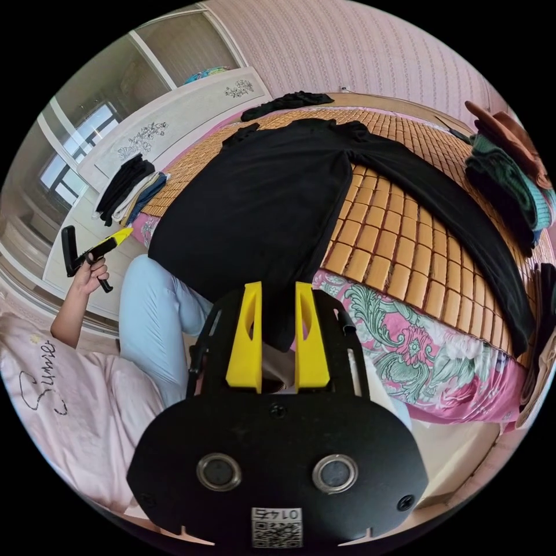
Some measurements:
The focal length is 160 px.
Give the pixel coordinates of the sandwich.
no sandwich visible

Locate a pink floral sheet with one point.
x=417, y=341

